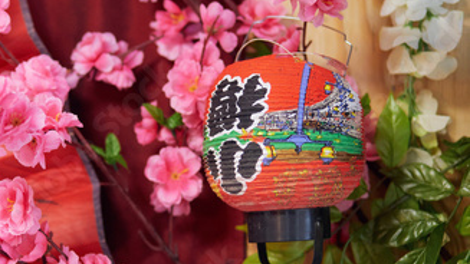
The nearer to the camera, of the point at (128, 25) and the pink flower cluster near (5, 112), is the pink flower cluster near (5, 112).
The 3D distance between the red paper lantern near (283, 147) and the pink flower cluster near (5, 112) comes to 8 in.
Measured point to point, the point at (128, 25) and the black plastic lantern cap near (289, 233) are 12 in apart.
In camera coordinates, the lantern handle near (285, 49) has a depth of 29 in.
Of the red paper lantern and the point at (201, 227), the one farther from the camera is the point at (201, 227).
